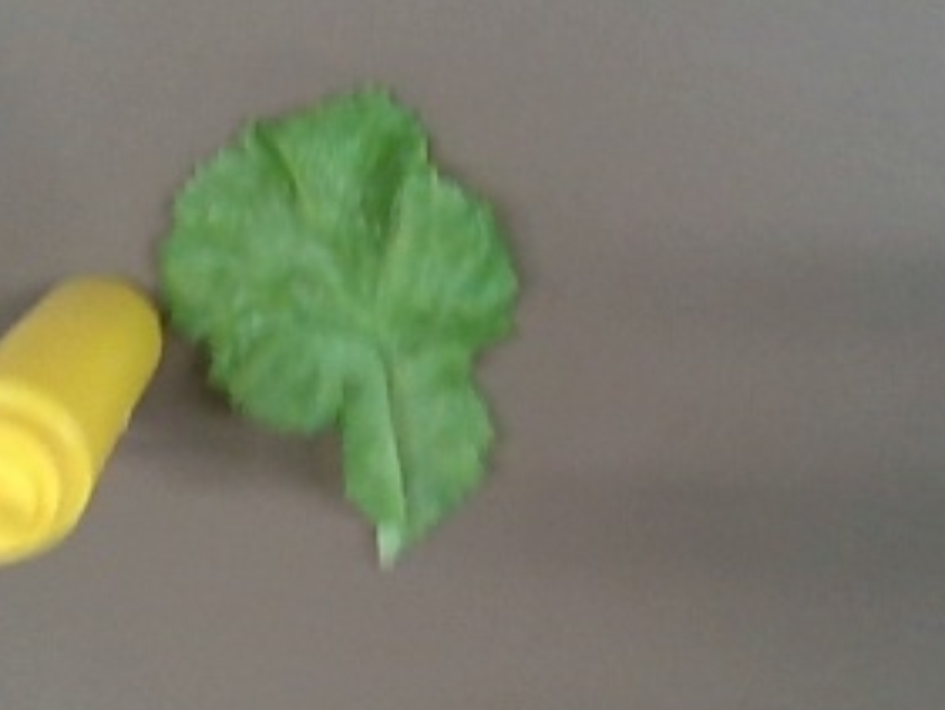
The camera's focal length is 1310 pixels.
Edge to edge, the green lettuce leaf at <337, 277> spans 143mm.
